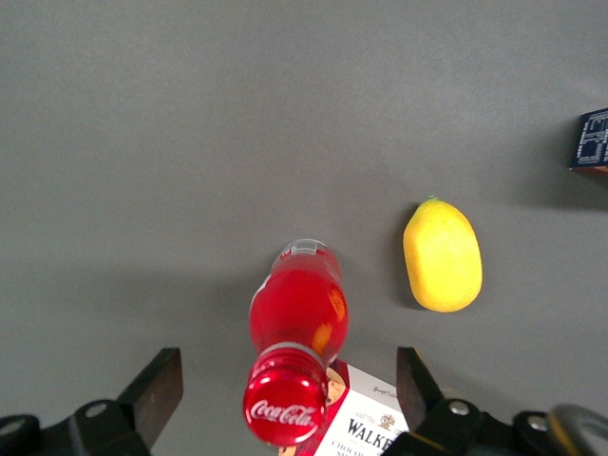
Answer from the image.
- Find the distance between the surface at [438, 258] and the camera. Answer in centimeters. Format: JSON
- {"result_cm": 24.7}
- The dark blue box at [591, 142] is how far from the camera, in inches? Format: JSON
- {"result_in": 10.1}
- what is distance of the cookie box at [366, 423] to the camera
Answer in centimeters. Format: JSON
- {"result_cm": 26.3}
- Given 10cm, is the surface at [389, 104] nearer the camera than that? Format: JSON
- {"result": false}
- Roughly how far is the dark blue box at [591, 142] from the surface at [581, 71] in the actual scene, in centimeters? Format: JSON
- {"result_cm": 5.3}
